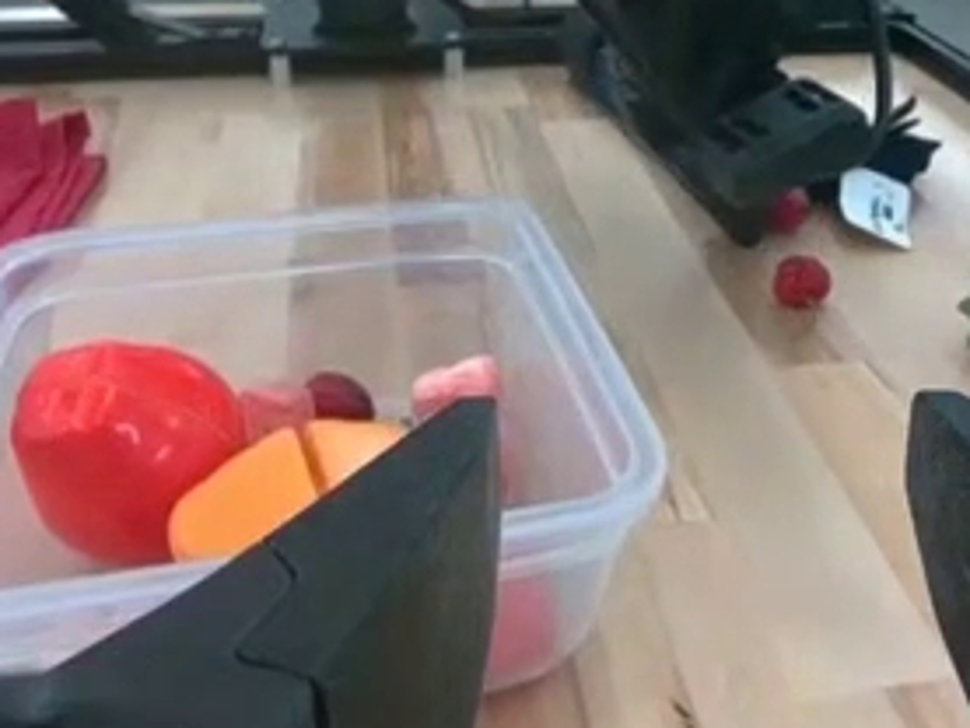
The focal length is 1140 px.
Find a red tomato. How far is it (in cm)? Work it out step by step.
Position in the image: (124, 421)
Edge pixels: (54, 535), (175, 350)
Span in the image = √((175 - 54)² + (535 - 350)²) = 221 px
True span ≈ 5.6 cm
Distance from the camera = focal length · true span / span in the image = 1140 · 5.6 / 221 = 28.9 cm
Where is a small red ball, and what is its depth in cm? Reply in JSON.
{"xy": [800, 274], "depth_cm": 46.2}
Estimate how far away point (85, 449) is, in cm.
29.0
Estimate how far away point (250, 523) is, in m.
0.286
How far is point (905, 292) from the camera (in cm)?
48.2
